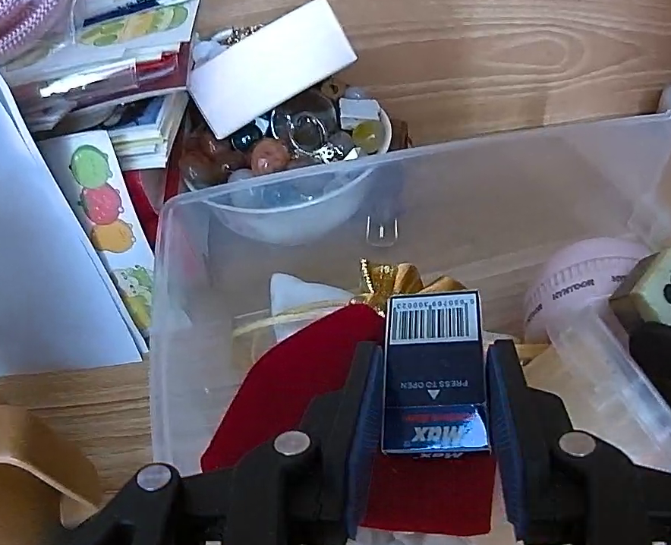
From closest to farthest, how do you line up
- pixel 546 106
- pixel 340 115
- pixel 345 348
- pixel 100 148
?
pixel 345 348
pixel 100 148
pixel 340 115
pixel 546 106

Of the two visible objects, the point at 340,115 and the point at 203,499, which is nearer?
the point at 203,499

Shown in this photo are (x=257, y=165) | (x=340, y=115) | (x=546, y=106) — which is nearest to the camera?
(x=257, y=165)

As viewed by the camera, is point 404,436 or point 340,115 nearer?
point 404,436

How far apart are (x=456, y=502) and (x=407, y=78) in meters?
0.25

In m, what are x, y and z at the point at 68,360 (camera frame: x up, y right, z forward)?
(-0.047, -0.141, 0.212)

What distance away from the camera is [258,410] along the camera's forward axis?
0.421 ft

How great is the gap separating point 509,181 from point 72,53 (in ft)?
0.62

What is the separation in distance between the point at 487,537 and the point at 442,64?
0.26m

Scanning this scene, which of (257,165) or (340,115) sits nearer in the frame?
(257,165)

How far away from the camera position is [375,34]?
0.818ft

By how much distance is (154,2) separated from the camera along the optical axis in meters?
0.16

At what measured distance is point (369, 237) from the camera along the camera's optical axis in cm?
22.1

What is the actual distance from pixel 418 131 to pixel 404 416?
23.1 cm

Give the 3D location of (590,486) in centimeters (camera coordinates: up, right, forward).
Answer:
(-3.6, 3.9, 6.2)

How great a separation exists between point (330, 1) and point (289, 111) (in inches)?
3.08

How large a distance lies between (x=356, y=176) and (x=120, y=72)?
0.328 ft

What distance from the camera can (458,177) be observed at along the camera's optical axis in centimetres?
19.0

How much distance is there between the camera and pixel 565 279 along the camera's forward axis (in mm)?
148

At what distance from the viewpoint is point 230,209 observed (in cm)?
18.5

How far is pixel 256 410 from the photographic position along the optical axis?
12.8cm

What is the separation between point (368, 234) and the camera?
218mm

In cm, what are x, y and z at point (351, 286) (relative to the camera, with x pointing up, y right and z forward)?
(-0.7, 0.8, 23.7)
